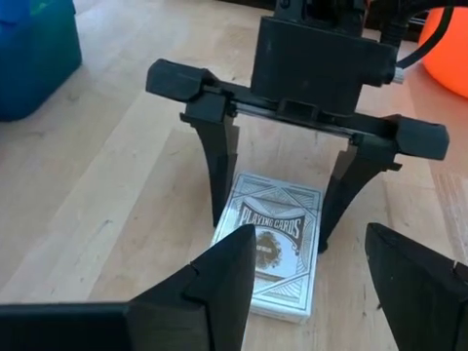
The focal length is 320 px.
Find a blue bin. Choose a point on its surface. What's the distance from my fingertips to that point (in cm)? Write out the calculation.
Where the fingertips would meet: pixel (308, 233), depth ~ 11.0 cm
Blue bin: pixel (18, 68), depth ~ 23.8 cm
Forward = object depth - fingertip depth = 23.8 - 11.0 = 12.8 cm
Right of the fingertips ~ -20.9 cm
Down from the fingertips ~ -10.3 cm
Straight-line distance = sqrt(forward**2 + right**2 + down**2) = sqrt(12.8**2 + (-20.9)**2 + (-10.3)**2) = 26.6 cm
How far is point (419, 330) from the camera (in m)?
0.073
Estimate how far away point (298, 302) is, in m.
0.180
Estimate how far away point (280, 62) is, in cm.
14.4
